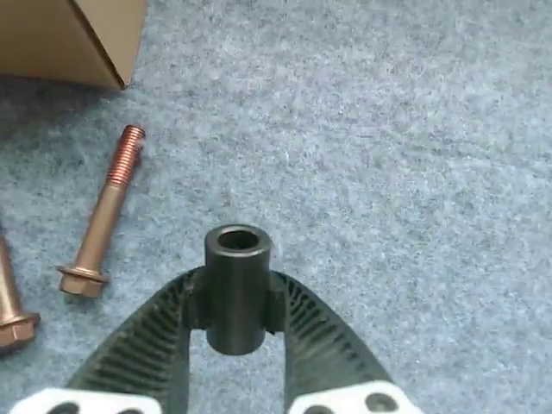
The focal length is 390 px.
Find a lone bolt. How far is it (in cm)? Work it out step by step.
Location: (103, 216)
Edges: (73, 294), (143, 147)
Apparent size = sqrt((143 - 73)^2 + (294 - 147)^2) = 163 px
Physical size ≈ 6.8 cm
Distance = focal length * physical size / apparent size = 390 * 6.8 / 163 = 16.3 cm
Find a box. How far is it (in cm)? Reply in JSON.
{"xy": [78, 34], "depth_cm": 14.2}
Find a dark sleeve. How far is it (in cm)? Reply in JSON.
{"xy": [237, 259], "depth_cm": 10.2}
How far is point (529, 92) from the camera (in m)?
0.196
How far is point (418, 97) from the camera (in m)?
0.192
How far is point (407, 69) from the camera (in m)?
0.194
